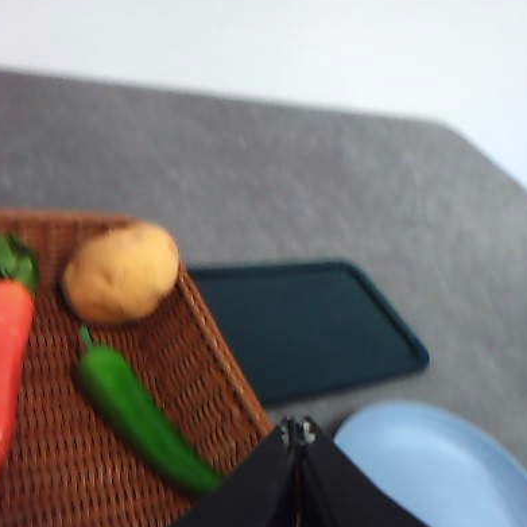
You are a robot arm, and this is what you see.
<question>Width across the potato at (x=123, y=270), please. [cm] Leave out the unit.</question>
<answer>8</answer>
<question>Compare the depth of the plate at (x=444, y=469) and the pepper at (x=112, y=387); which is closer to the camera?</question>
<answer>pepper</answer>
<question>What's the depth of the potato at (x=123, y=270) in this frame (cm)? Leave out the unit.</question>
<answer>41</answer>
